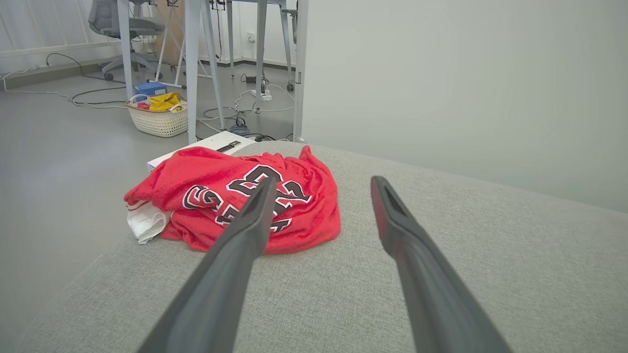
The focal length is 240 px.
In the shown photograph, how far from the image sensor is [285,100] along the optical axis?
6.635 feet

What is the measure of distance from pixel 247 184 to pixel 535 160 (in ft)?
2.352

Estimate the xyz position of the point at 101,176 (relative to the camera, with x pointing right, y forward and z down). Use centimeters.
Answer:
(-88.7, 97.6, 3.7)

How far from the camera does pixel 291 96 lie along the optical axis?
211.1cm

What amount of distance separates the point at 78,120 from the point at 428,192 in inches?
76.58

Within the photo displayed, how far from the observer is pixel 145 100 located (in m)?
1.315

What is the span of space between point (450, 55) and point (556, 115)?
0.285 meters

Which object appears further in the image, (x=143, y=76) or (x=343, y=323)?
(x=143, y=76)

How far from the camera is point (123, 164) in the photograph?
1057mm

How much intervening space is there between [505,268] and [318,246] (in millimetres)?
214

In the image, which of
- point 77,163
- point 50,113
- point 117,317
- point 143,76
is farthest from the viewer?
point 143,76

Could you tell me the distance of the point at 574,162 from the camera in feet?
1.853

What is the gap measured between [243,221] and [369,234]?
24.7cm

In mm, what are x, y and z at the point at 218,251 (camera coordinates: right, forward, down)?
(-28, 69, 24)

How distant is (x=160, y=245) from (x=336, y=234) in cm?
20.9

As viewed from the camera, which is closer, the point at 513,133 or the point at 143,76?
the point at 513,133

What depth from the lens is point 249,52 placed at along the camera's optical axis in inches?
117.00

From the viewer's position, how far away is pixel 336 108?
2.368 feet

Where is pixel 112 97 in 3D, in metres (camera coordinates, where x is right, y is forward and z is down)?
(-1.493, 1.728, -0.522)

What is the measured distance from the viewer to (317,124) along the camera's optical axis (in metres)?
0.774

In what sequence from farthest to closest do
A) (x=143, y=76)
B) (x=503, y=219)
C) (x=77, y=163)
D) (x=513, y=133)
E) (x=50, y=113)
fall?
(x=143, y=76) > (x=50, y=113) > (x=77, y=163) > (x=513, y=133) > (x=503, y=219)

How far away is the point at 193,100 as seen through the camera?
1042mm

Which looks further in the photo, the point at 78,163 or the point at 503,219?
the point at 78,163
